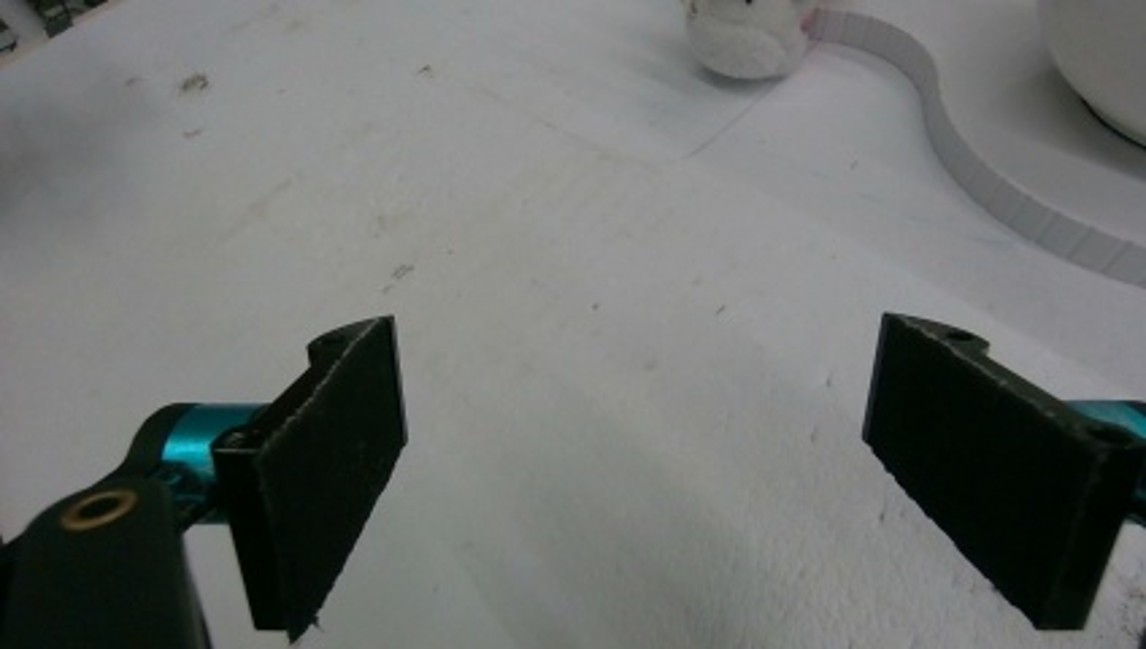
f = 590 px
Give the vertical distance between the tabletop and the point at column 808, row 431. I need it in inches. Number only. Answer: 0.0
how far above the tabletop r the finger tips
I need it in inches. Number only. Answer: 2.9
